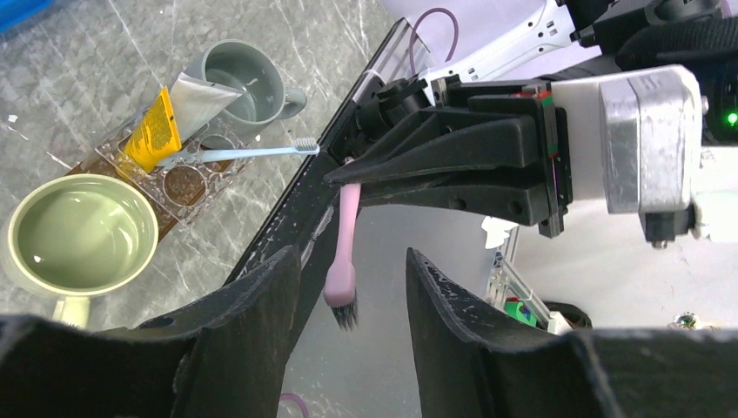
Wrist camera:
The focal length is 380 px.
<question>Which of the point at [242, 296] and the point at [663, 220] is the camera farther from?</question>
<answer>It's the point at [663, 220].</answer>
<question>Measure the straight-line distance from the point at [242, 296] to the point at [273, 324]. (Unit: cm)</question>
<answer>They're about 2.0 cm apart.</answer>
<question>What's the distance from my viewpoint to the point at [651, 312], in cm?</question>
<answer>Its depth is about 166.4 cm.</answer>
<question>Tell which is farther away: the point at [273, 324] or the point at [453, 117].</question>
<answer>Looks like the point at [453, 117].</answer>
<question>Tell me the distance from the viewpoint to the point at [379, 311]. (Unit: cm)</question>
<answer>Estimated at 60.9 cm.</answer>
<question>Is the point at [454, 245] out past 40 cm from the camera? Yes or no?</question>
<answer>Yes.</answer>
